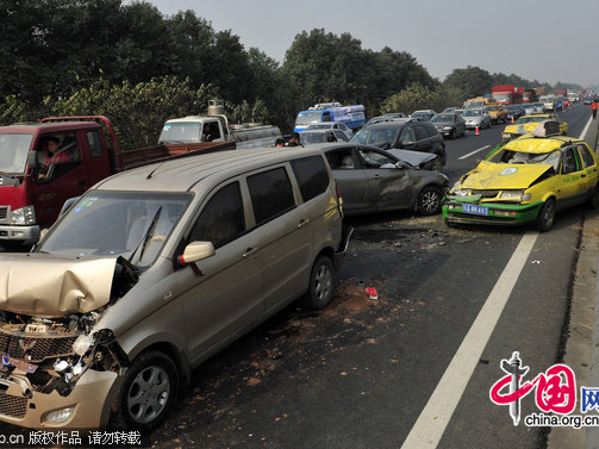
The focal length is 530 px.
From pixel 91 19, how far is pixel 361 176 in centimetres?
3060

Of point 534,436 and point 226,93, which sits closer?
point 534,436

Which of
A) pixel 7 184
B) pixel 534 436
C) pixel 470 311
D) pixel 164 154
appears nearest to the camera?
pixel 534 436

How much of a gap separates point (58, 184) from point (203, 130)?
7005mm

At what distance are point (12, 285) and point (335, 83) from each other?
70745mm

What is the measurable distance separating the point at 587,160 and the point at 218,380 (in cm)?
900

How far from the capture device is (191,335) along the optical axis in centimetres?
423

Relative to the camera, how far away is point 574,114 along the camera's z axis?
194 ft

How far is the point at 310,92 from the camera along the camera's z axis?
61806 mm

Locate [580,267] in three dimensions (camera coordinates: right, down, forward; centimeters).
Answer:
(388, 59, 734)

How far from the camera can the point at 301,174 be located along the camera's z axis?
5.99 m

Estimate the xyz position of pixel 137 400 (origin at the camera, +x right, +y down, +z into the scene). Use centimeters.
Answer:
(-117, 127, 379)

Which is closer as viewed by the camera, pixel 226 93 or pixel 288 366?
pixel 288 366

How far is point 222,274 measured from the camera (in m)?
4.52

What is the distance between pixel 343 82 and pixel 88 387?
71.3m

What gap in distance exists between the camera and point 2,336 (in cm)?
383

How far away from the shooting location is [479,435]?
3740 mm

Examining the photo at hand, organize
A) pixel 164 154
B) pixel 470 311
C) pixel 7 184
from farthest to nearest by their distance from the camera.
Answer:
pixel 164 154 > pixel 7 184 > pixel 470 311

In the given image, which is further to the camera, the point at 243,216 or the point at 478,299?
the point at 478,299

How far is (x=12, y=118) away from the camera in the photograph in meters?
18.8

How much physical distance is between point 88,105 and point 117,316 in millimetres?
18816

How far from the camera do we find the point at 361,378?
15.1 ft

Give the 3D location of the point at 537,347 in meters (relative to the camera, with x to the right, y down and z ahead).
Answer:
(2.25, 1.16, 5.01)
